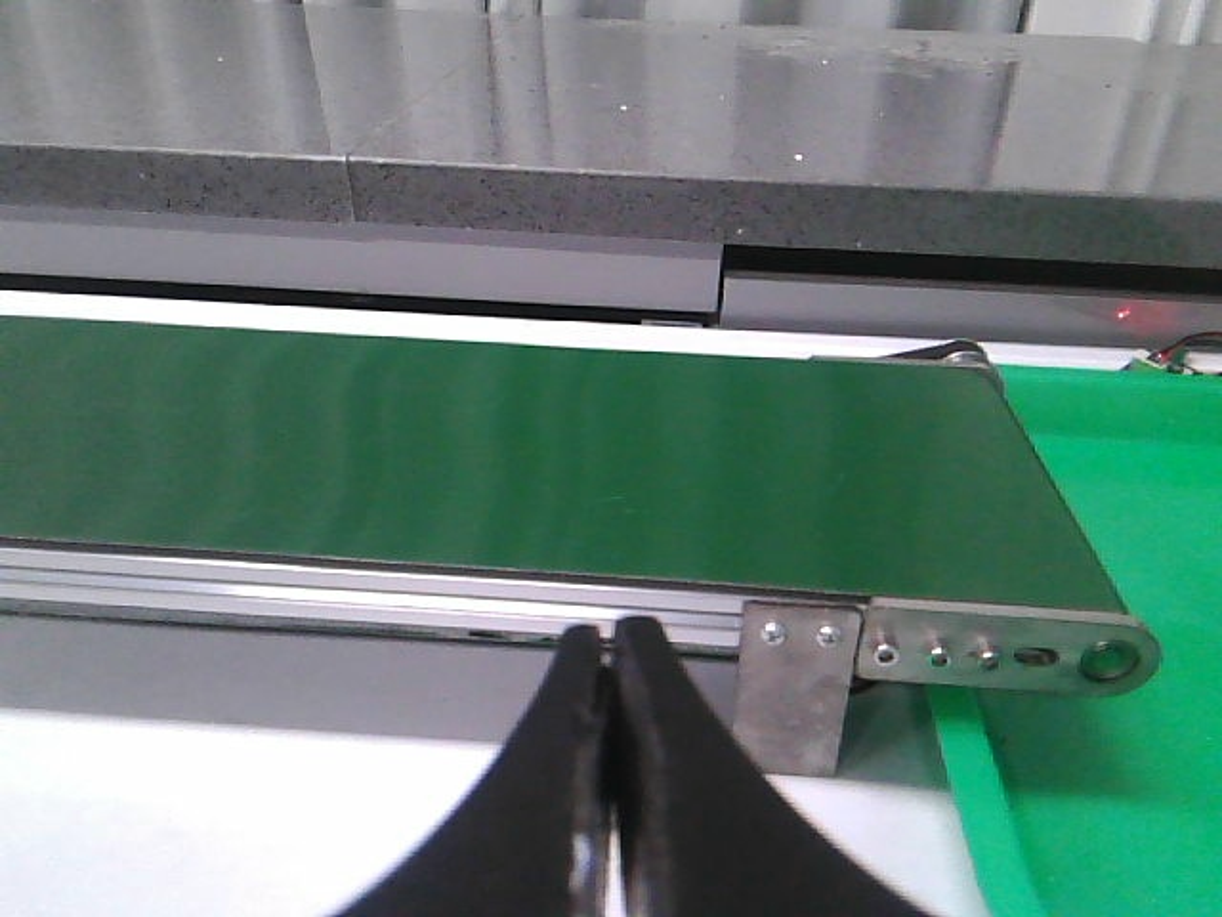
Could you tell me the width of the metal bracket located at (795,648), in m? 0.033 metres.
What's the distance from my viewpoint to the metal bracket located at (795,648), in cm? 27.5 centimetres.
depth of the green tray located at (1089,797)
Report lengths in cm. 29.4 centimetres.
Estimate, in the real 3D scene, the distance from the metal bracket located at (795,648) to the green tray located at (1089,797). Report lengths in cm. 10.9 centimetres.
